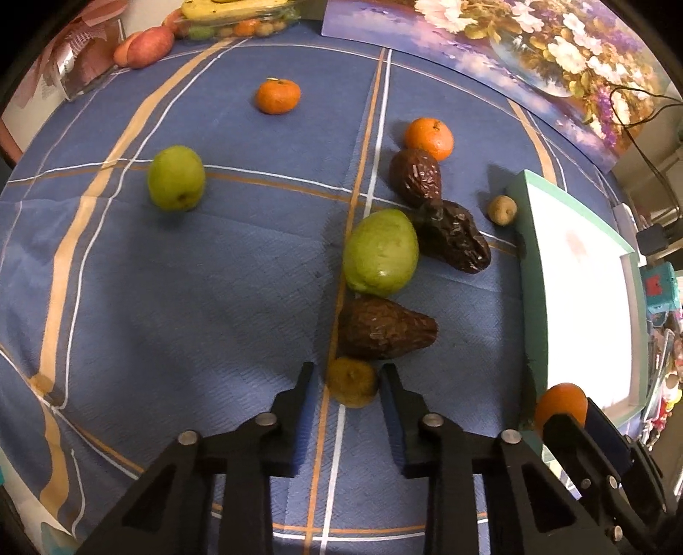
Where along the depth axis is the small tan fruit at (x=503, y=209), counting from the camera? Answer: About 6.4 inches.
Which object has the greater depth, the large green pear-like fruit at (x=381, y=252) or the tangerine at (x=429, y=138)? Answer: The tangerine.
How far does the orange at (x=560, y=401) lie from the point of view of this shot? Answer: About 3.4 inches.
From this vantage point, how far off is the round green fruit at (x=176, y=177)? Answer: About 4.5 inches.
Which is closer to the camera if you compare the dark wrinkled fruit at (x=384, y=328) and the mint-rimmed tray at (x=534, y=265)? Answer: The dark wrinkled fruit.
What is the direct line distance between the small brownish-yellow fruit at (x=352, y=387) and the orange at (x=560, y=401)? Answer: About 4.1 inches.
